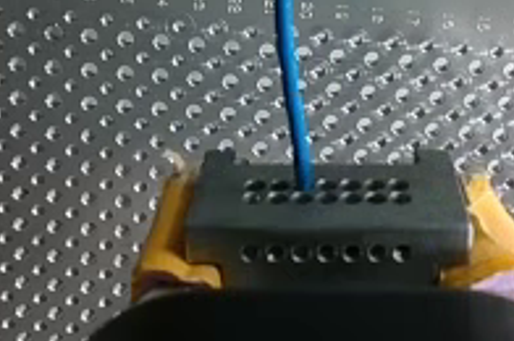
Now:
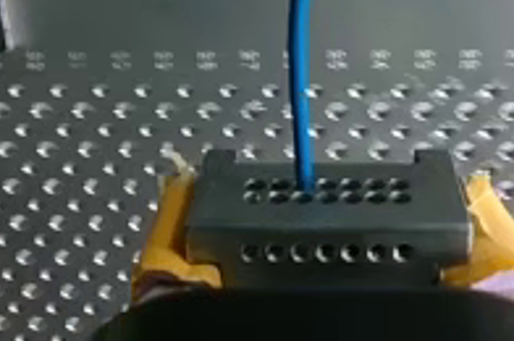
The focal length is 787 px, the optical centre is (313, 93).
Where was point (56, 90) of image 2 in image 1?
out of view
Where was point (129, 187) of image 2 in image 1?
out of view
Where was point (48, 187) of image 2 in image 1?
out of view
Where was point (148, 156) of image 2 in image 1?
out of view
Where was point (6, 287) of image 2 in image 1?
out of view
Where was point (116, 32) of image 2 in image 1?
out of view
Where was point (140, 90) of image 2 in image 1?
out of view
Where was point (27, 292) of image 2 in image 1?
out of view
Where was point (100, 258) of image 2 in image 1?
out of view
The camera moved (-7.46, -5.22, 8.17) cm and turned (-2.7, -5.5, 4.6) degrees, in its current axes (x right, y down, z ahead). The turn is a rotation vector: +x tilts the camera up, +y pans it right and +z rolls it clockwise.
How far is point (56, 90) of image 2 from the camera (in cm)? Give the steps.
Same point in image 1: out of view, so can't triangulate
Depth ~ 37.1 cm
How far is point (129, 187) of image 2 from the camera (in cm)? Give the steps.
Same point in image 1: out of view, so can't triangulate
Depth ~ 38.8 cm
